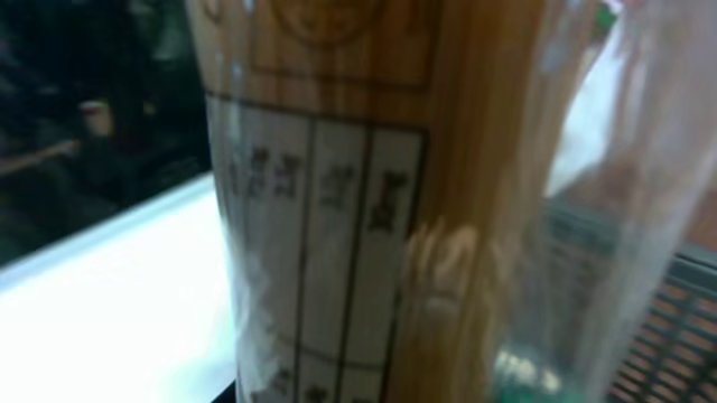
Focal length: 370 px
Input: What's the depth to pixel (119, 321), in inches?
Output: The depth is 14.9 in.
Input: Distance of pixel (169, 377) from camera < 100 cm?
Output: Yes
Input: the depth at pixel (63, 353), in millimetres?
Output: 356 mm.
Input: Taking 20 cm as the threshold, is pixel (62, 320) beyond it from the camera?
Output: Yes
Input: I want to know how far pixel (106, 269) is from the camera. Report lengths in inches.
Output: The depth is 14.2 in.
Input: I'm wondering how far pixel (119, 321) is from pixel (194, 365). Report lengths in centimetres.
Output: ~11.6 cm
